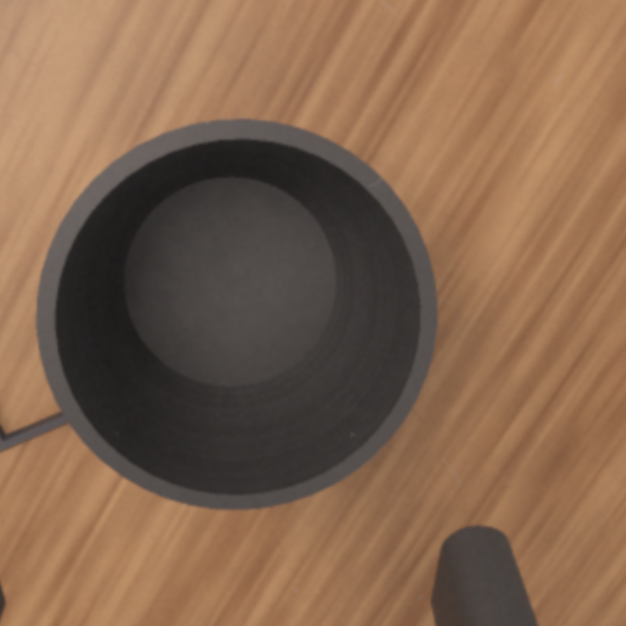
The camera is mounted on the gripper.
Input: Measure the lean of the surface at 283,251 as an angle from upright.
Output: 90 degrees
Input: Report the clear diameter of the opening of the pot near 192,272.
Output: 0.10m
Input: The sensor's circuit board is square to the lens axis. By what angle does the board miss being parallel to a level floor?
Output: 15 degrees
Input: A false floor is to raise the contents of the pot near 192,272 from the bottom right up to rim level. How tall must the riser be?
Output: 0.07m
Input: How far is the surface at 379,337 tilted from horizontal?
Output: 82 degrees
